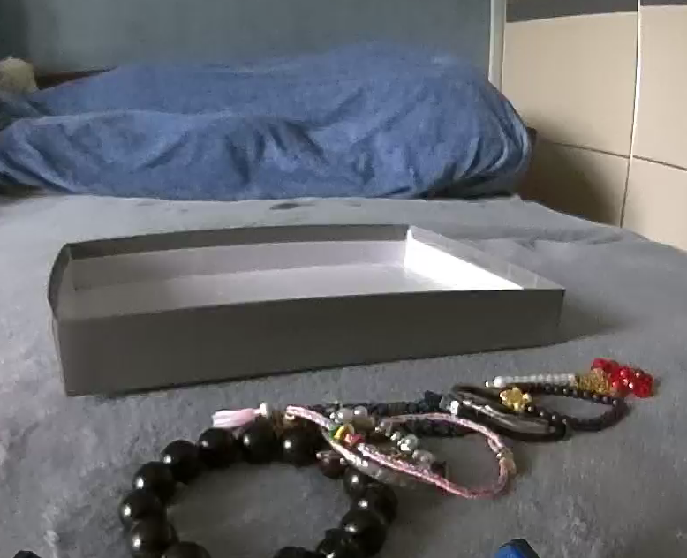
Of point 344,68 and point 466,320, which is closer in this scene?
point 466,320

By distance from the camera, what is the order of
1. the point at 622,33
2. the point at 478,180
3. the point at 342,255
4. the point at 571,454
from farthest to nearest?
1. the point at 622,33
2. the point at 478,180
3. the point at 342,255
4. the point at 571,454

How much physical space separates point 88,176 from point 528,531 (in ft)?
3.538

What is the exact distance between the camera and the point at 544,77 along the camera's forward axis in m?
1.907

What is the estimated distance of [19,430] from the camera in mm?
185

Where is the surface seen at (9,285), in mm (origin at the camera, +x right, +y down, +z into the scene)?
(-269, -6, 386)

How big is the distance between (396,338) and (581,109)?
179.3cm

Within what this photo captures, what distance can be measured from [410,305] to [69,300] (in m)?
0.216

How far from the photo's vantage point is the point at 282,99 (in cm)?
126.3

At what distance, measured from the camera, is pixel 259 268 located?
427mm

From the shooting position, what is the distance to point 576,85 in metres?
1.739

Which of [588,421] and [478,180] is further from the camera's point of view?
[478,180]

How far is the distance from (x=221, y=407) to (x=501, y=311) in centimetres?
16.7

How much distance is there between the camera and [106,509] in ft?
0.478

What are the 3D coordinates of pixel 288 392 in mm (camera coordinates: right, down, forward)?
(-24, 50, 235)

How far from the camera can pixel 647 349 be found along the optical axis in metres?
0.343

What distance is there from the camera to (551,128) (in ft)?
6.232

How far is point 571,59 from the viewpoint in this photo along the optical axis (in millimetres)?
1742

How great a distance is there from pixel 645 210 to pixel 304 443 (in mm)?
1641

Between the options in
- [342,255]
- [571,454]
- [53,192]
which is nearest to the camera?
[571,454]

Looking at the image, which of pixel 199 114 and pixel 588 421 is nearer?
pixel 588 421

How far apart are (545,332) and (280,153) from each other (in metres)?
0.896

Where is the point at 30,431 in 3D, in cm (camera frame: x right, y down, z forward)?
(-12.6, 5.7, 18.6)
